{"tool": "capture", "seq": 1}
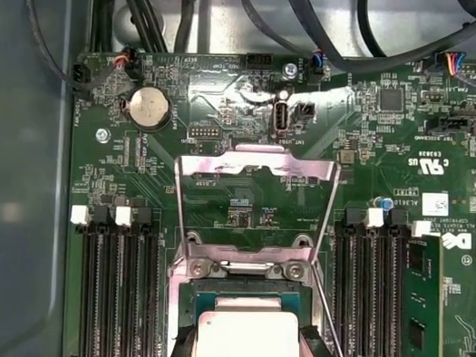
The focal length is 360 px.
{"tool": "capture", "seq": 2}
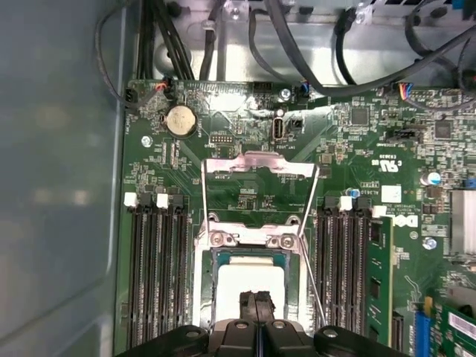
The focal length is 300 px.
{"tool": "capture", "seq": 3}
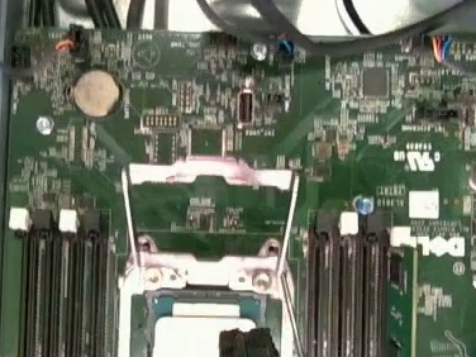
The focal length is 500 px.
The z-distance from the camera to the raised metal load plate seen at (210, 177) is 22.1 cm.
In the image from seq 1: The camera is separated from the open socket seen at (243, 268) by 17.2 cm.
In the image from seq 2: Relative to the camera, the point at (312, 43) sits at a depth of 22.0 cm.
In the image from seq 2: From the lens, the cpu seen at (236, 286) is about 19.0 cm away.
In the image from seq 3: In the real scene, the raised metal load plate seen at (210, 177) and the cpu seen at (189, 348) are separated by 7.2 cm, point to point.
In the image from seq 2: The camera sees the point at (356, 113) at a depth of 20.3 cm.
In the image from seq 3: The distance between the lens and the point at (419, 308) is 22.8 cm.
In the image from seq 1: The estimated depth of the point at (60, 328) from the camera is 17.1 cm.
